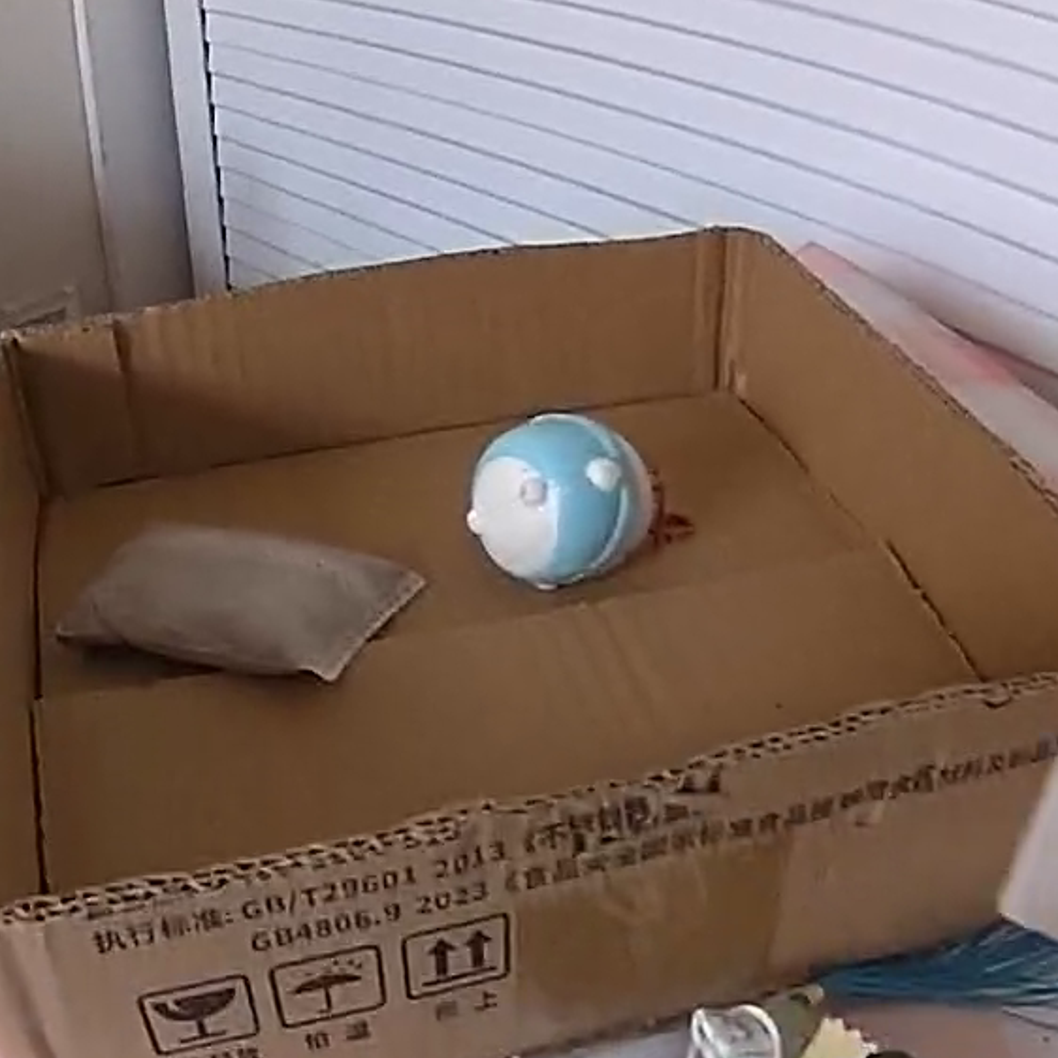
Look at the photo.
Query: To find the grey pouch at column 234, row 601 in the image after spotting the blue-white ball toy at column 558, row 490, should I look right or left?
Result: left
Query: Suppose the picture is mirrored left-to-right. Is the grey pouch at column 234, row 601 then to the right or left of the blue-white ball toy at column 558, row 490?
Result: right
